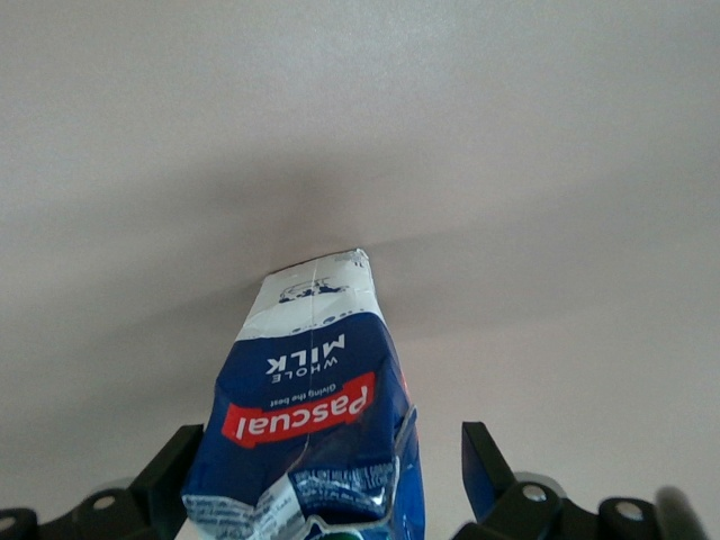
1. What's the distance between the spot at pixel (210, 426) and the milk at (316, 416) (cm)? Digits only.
3.7
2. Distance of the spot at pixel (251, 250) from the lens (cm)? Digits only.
29.7
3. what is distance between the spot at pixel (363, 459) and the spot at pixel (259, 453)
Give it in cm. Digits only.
3.3
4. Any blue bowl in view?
No
